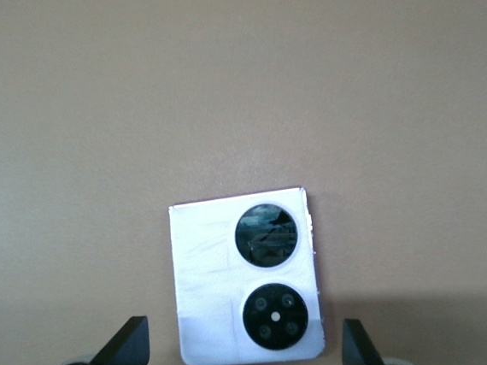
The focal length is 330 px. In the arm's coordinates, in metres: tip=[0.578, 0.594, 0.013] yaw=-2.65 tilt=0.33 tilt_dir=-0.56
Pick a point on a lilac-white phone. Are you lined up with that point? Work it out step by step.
Lilac-white phone: pixel (245, 288)
Going straight down, the gripper lands at: (248, 326)
Offset right in the picture: about -0.001 m
Offset up in the picture: about 0.019 m
Picture right, in the arm's axes = (cos(yaw), sin(yaw)) = (cos(-2.65), sin(-2.65)) = (-0.882, -0.472)
Picture up, in the arm's axes = (-sin(yaw), cos(yaw)) = (0.472, -0.882)
Move = offset right * picture right + offset up * picture up = -0.001 * (-0.882, -0.472) + 0.019 * (0.472, -0.882) = (0.010, -0.016) m
Goal = tip + move = (0.578, 0.594) + (0.010, -0.016) = (0.588, 0.578) m
Distance to move = sqrt(0.010^2 + (-0.016)^2) = 0.019 m
Lined up (within 0.02 m)? 0.019 < 0.02, so yes
